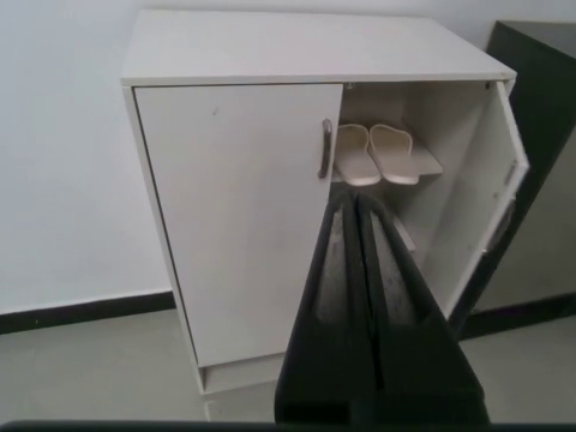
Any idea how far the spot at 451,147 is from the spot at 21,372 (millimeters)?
The distance is about 1046 millimeters.
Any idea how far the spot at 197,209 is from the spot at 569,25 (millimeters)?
The distance is about 796 millimeters.
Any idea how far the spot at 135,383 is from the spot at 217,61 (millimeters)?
The distance is about 782 millimeters.
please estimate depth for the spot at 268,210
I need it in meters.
Approximately 0.566 meters.
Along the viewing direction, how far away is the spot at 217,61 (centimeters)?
It's about 45.4 centimeters away.
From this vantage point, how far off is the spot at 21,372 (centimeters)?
Looks like 93.8 centimeters.
